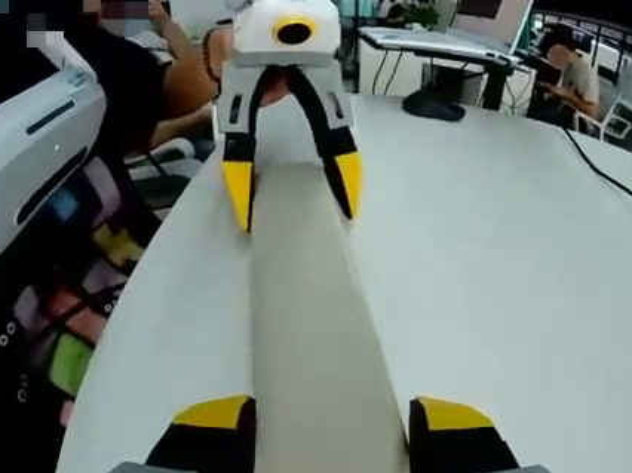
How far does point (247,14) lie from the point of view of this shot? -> Depth: 173 mm.
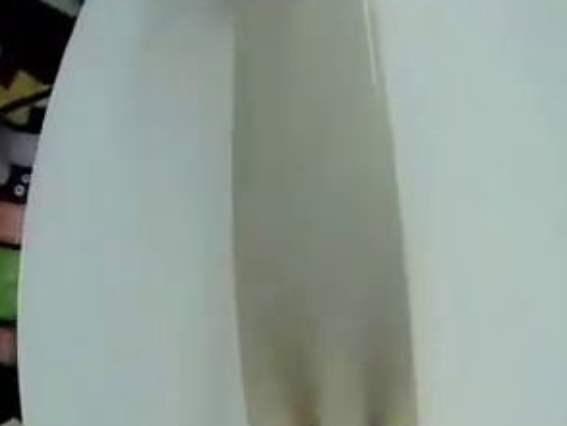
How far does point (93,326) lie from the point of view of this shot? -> Depth: 173 mm.
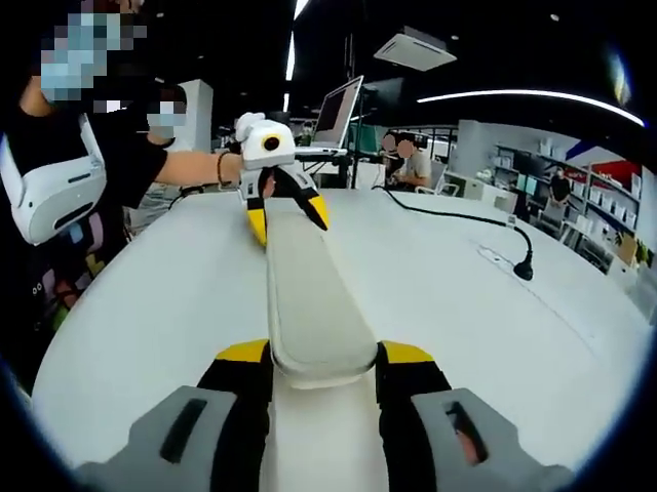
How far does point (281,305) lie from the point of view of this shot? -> Depth: 126 mm.
